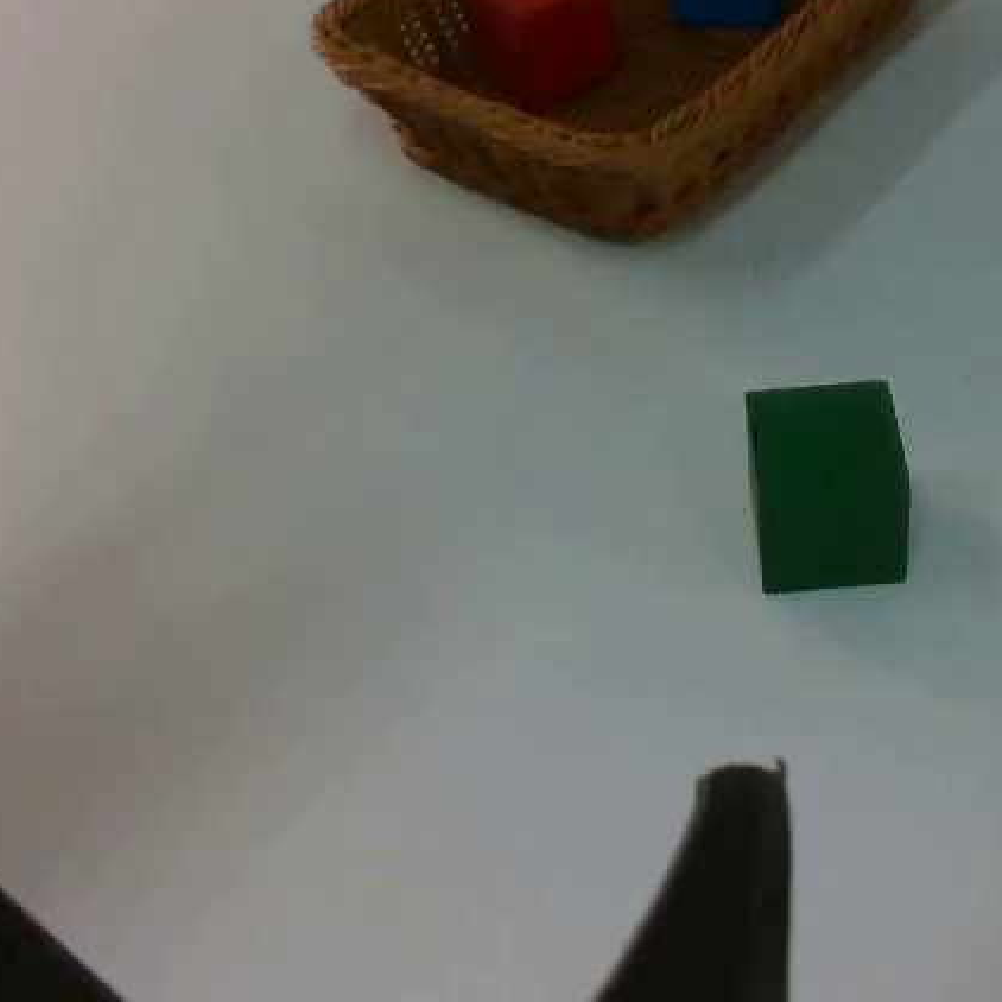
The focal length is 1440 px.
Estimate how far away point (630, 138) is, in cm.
55.0
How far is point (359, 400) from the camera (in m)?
0.56
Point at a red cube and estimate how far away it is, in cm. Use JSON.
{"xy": [540, 5], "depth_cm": 62.8}
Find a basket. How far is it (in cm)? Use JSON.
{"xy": [618, 165], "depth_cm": 54.9}
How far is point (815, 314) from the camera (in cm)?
58.0
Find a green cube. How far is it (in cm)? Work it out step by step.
Position in the image: (829, 457)
Endpoints: (822, 388), (839, 584)
Size in the image = √((839 - 822)² + (584 - 388)²) = 197 px
Real size ≈ 6.6 cm
Distance from the camera = focal length · real size / size in the image = 1440 · 6.6 / 197 = 48.2 cm
